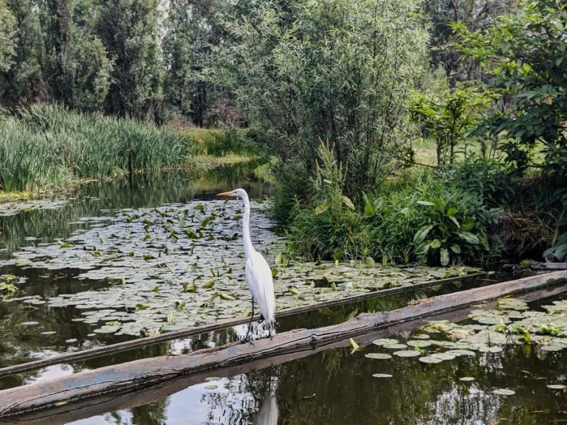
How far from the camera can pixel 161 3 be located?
35.1 metres

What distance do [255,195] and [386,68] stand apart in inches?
312

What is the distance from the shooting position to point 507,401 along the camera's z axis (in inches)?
164

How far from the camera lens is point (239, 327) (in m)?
5.93

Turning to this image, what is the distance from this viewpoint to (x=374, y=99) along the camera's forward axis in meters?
9.30

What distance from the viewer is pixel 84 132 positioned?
2048 cm

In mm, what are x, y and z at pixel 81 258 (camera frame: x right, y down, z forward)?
(-2664, 609, 8417)

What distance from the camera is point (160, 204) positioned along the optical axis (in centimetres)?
1470

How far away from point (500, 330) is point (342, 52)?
5.12m

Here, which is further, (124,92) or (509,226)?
(124,92)

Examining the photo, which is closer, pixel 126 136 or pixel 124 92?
pixel 126 136

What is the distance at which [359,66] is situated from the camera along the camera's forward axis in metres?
9.07

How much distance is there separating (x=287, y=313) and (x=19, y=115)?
26.9 meters

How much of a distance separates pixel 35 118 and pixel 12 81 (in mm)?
11008

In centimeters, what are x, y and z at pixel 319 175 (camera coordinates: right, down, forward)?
(48, -49, 866)

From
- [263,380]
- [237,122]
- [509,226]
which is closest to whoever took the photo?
[263,380]

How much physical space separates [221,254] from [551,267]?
13.6ft

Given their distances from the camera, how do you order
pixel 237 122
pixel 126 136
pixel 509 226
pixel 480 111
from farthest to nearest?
pixel 237 122 → pixel 126 136 → pixel 480 111 → pixel 509 226

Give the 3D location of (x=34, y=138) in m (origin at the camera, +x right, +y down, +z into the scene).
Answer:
(-6.46, -1.92, 16.51)

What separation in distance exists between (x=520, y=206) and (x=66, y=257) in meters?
6.18

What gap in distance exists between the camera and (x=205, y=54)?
35149mm

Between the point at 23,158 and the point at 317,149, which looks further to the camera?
the point at 23,158

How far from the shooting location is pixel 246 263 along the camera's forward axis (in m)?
4.99
